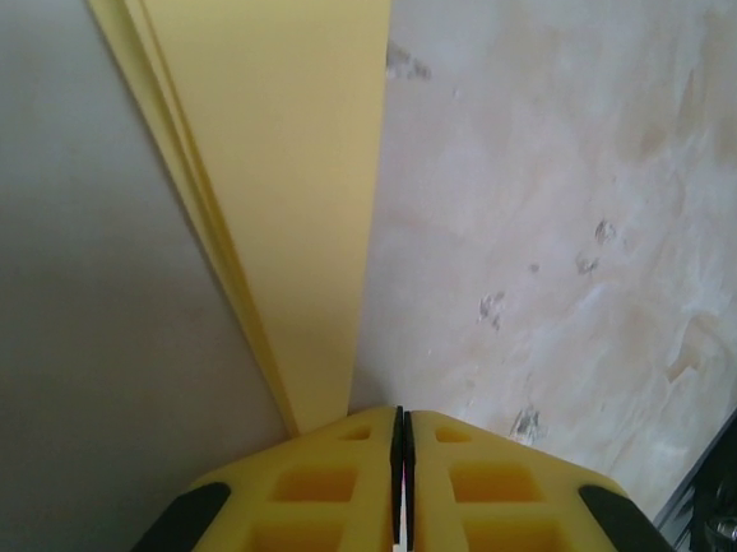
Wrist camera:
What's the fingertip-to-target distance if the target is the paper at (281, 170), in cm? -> 5.4
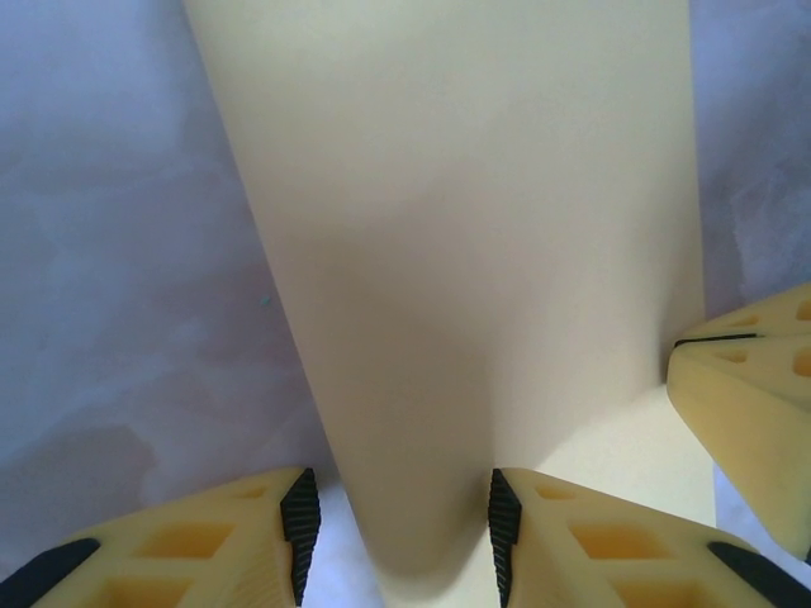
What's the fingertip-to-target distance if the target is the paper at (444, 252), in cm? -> 4.5
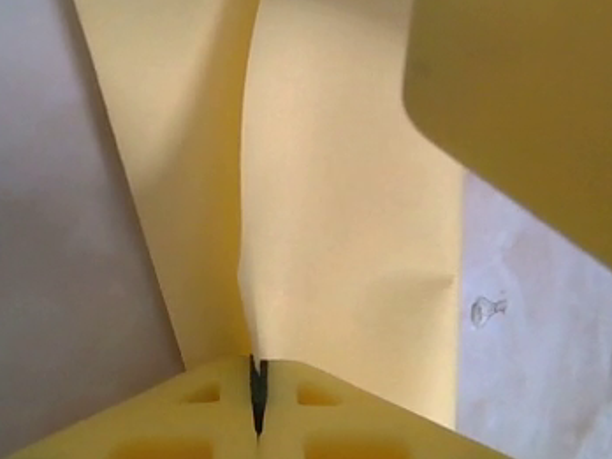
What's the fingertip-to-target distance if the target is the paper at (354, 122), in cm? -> 4.5
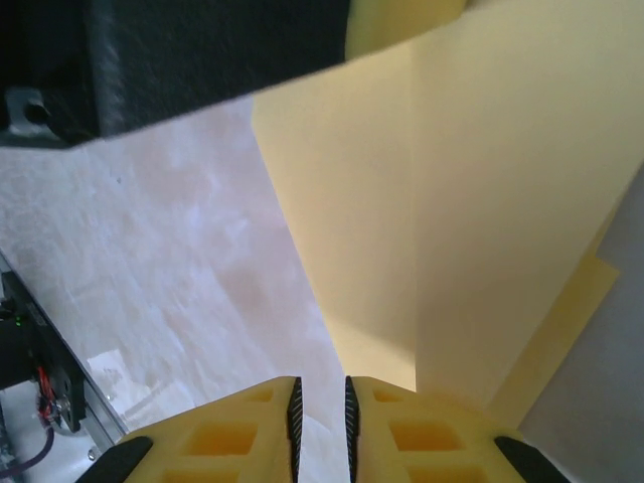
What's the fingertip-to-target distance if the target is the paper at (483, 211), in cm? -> 5.5
